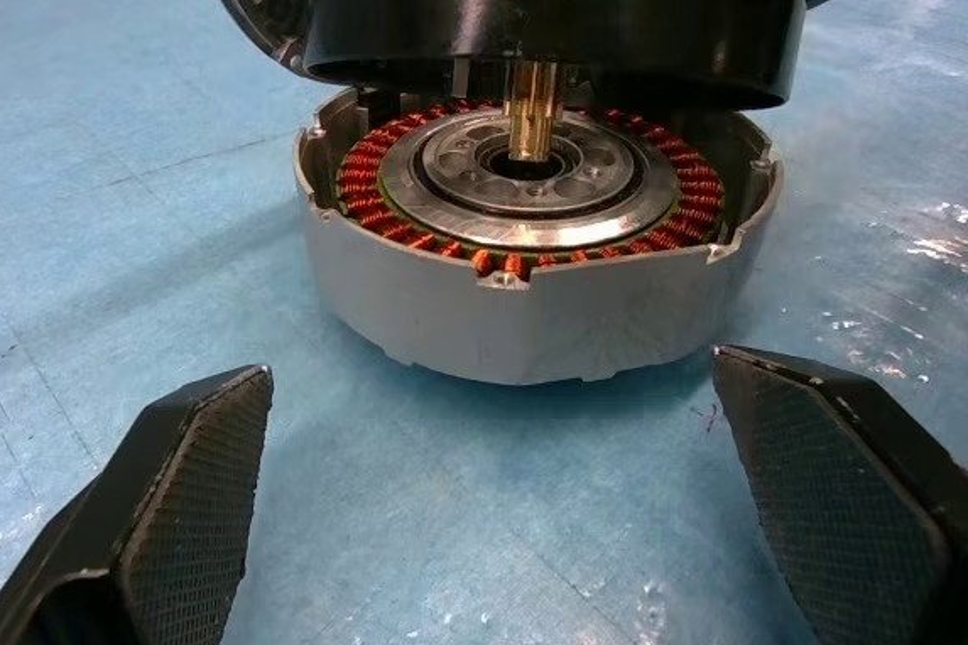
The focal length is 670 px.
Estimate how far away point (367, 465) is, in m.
0.117
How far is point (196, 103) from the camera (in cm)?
21.3
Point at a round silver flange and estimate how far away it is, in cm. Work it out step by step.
Location: (602, 189)
Endpoints: (380, 174), (677, 187)
Size in the image = √((677 - 380)² + (187 - 174)²) = 297 px
Physical size ≈ 5.5 cm
Depth = focal length · physical size / size in the image = 670 · 5.5 / 297 = 12.4 cm
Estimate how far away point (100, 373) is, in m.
0.134
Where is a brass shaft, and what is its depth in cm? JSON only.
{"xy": [531, 105], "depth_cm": 11.7}
